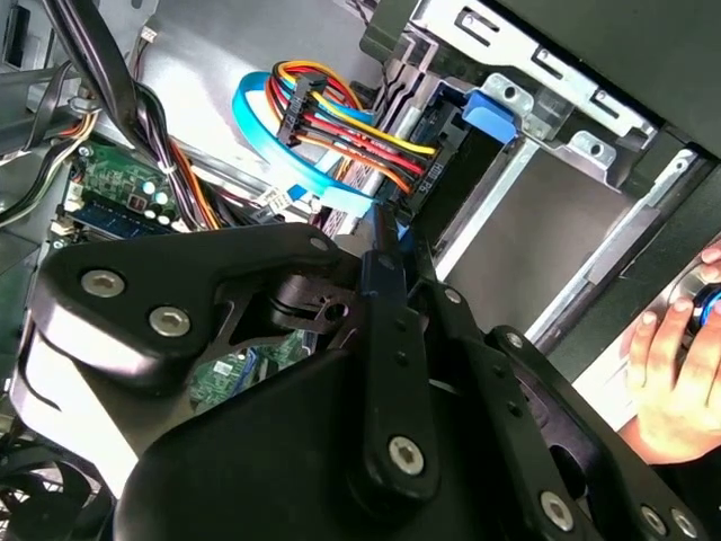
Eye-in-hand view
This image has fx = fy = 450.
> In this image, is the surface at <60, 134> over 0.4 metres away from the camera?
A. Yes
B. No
B
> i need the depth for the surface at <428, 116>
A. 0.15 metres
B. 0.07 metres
A
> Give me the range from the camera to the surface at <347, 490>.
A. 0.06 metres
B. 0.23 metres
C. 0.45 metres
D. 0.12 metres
A
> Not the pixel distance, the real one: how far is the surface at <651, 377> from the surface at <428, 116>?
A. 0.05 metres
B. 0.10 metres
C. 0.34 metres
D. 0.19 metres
C
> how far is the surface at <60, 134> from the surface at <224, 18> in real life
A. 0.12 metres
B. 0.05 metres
A
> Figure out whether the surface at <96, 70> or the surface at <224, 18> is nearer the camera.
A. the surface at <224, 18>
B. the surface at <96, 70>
B
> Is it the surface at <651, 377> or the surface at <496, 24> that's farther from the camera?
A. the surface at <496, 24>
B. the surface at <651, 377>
B
